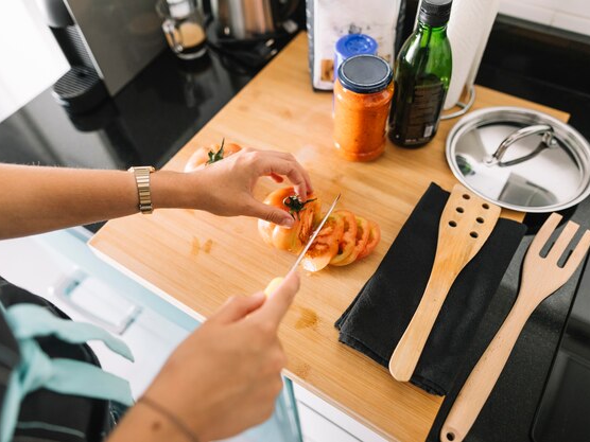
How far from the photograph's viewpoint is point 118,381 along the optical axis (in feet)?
1.74

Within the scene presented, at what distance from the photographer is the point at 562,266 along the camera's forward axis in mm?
735

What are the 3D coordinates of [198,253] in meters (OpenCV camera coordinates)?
(-0.16, 0.06, 0.78)

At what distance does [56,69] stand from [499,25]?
1.09 m

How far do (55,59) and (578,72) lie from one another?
1.23 m

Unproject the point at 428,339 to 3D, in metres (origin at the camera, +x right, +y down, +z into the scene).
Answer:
(0.18, 0.16, 0.64)

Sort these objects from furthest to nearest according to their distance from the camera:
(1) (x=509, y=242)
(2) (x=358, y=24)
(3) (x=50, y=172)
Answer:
(2) (x=358, y=24) > (1) (x=509, y=242) > (3) (x=50, y=172)

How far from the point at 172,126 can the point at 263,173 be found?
38 centimetres

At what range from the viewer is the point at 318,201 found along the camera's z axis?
0.80m

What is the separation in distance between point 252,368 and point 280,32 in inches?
35.8

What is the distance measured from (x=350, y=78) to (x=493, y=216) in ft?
1.04

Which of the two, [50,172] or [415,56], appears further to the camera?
[415,56]

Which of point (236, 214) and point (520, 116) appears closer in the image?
point (236, 214)

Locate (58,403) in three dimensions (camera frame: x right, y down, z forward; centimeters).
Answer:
(-24, 19, 47)

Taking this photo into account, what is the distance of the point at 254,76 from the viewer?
1086 millimetres

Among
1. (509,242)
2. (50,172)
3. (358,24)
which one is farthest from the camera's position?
(358,24)

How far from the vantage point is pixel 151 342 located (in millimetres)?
1080

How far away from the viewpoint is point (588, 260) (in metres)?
0.75

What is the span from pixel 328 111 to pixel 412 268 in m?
0.42

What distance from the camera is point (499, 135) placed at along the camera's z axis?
928 millimetres

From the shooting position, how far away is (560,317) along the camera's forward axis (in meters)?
0.70

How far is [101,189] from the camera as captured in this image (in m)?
0.64

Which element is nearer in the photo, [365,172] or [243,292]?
[243,292]
